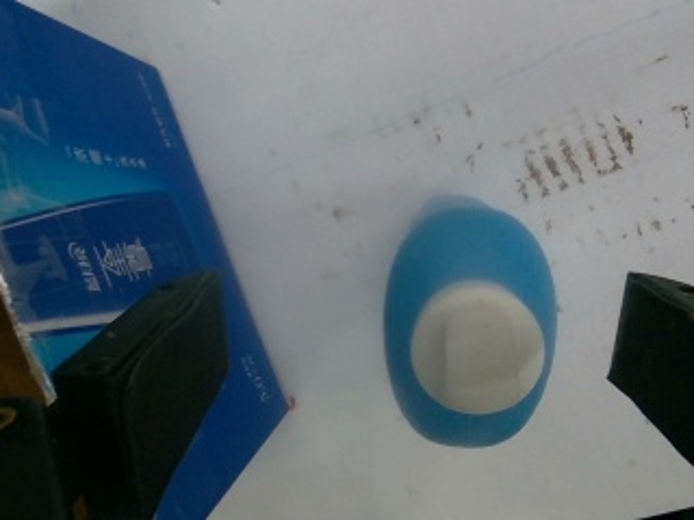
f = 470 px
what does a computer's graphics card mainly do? it renders the images that get shown on the screen.
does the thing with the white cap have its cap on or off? its cap is on.
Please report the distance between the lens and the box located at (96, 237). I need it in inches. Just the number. 8.2
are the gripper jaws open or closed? the jaws are open.
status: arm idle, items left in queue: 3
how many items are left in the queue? 3 items
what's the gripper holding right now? nothing
